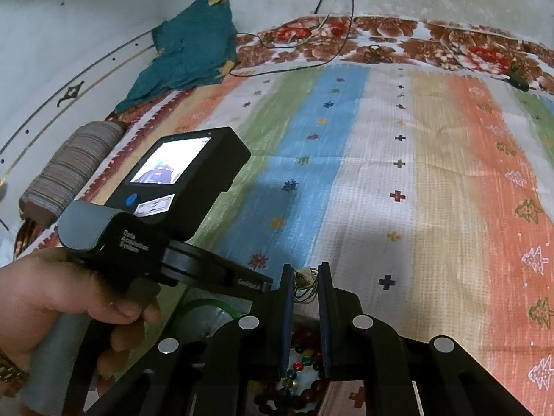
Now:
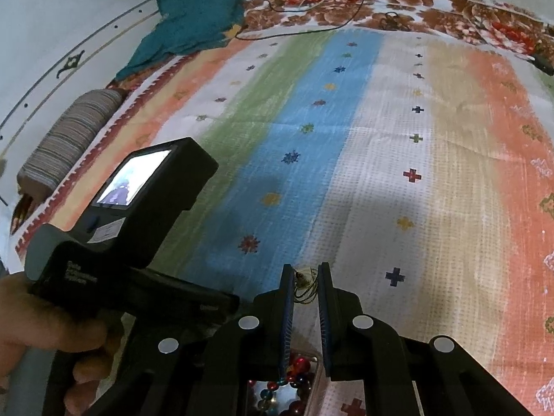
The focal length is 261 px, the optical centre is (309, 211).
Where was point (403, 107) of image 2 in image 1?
[388, 136]
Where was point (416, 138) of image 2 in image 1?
[400, 164]
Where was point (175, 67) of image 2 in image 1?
[173, 102]
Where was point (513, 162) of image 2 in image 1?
[488, 176]
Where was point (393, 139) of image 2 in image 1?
[380, 166]
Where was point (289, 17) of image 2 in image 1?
[279, 53]
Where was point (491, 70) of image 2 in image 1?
[468, 94]
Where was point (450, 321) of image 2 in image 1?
[438, 314]
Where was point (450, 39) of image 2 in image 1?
[429, 67]
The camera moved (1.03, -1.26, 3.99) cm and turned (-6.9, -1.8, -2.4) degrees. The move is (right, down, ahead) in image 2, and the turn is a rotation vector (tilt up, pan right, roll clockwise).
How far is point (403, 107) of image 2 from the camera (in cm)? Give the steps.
Match in image 1: (388, 136)
Lens distortion: too large to triangulate
Depth ≈ 32.6 cm
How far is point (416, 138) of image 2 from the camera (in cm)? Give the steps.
Match in image 1: (400, 164)
Lens distortion: too large to triangulate
Depth ≈ 28.8 cm
